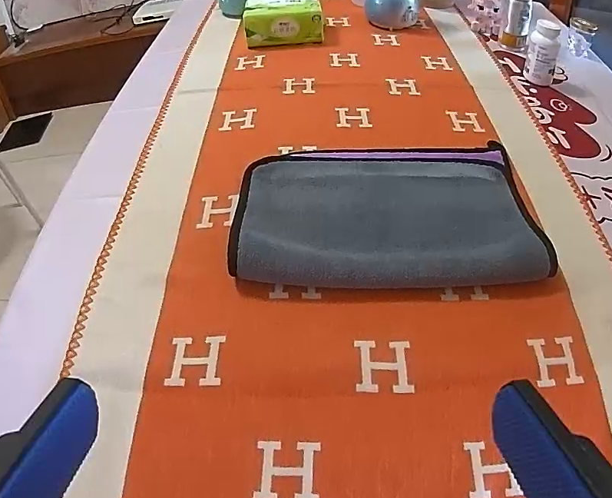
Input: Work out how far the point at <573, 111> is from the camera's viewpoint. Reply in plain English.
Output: Estimated at 61 centimetres.
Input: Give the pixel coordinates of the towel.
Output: <389, 221>
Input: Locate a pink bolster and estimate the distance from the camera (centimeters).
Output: No pink bolster in view, so I can't say.
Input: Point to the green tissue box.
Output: <283, 21>
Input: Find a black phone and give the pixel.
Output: The camera can't see the black phone from here.
